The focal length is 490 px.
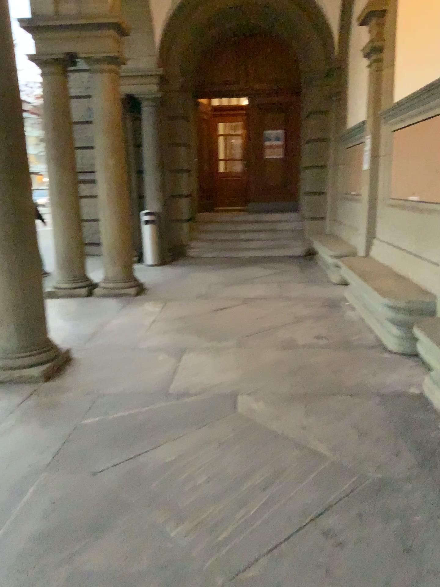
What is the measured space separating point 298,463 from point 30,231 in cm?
263

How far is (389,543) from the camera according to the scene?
6.53 ft

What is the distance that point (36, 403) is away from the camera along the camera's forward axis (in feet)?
11.0

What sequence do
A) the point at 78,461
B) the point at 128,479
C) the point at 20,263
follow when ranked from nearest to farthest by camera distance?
the point at 128,479 < the point at 78,461 < the point at 20,263

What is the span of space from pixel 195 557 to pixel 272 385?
1733mm

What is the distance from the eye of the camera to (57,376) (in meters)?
3.80

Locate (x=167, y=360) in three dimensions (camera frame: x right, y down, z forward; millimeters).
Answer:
(-435, 613, 4098)

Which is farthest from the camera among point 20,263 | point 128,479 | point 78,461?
point 20,263

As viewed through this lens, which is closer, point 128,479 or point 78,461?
point 128,479

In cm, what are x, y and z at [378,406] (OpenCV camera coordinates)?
(104, 78, 319)

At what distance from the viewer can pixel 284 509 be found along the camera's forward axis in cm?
221

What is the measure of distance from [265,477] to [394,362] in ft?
6.35

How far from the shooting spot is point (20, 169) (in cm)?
368

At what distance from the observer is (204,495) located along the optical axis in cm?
232

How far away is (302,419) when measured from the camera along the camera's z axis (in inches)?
120

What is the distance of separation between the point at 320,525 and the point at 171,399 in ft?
4.94

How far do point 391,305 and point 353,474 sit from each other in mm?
2069

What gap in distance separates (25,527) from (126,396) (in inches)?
53.2

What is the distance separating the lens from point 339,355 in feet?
13.6

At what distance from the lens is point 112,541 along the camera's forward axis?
6.67ft

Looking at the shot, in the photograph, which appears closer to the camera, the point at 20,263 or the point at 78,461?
the point at 78,461

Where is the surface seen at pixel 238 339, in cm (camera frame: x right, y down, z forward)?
(18, 49, 457)
